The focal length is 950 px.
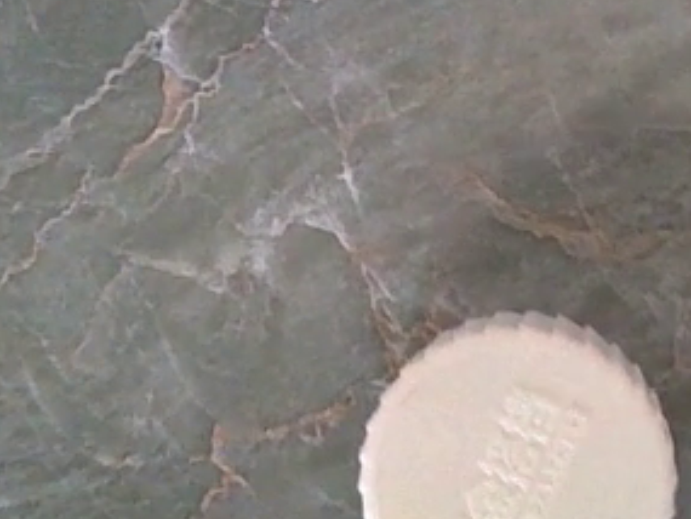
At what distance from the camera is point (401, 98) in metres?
0.133

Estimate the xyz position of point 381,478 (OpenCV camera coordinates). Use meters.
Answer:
(0.005, 0.028, 0.122)

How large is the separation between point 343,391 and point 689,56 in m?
0.067

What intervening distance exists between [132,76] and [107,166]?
0.52 inches

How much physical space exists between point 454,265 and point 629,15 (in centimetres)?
4.1

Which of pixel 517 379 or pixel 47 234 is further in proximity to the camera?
pixel 47 234

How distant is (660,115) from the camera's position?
0.124m

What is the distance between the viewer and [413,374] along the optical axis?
0.121 meters

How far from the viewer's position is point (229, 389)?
14.3cm

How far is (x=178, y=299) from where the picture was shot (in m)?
0.144

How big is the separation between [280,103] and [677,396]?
6.9cm

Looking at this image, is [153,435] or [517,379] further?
[153,435]

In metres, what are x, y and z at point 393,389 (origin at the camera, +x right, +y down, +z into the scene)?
(0.006, 0.017, 0.122)

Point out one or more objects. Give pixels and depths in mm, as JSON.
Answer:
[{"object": "cap", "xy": [517, 474], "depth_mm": 118}]

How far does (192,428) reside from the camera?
14.5cm

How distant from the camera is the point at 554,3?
0.127 meters

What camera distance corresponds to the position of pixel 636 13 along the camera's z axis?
0.124 metres
